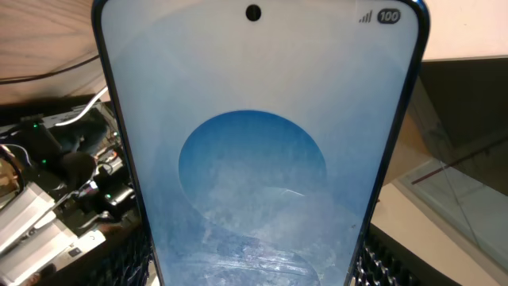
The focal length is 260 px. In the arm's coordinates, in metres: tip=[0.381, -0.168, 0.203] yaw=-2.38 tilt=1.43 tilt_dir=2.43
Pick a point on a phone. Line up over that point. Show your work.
Phone: pixel (259, 86)
Spot straight below the gripper: (253, 234)
Offset right in the image ≈ 0.031 m
Offset up in the image ≈ 0.016 m
Image right, in the arm's axes = (cos(yaw), sin(yaw)) = (cos(-2.38), sin(-2.38)) = (-0.724, -0.690)
Image up, in the arm's axes = (-sin(yaw), cos(yaw)) = (0.690, -0.724)
Move = offset right * image right + offset up * image up = 0.031 * (-0.724, -0.690) + 0.016 * (0.690, -0.724) = (-0.011, -0.033) m
New position = tip + move = (0.381, -0.168) + (-0.011, -0.033) = (0.370, -0.201) m
Length of the move = sqrt((-0.011)^2 + (-0.033)^2) = 0.035 m
Lined up to begin with (within 0.02 m)? 0.035 >= 0.02, so no
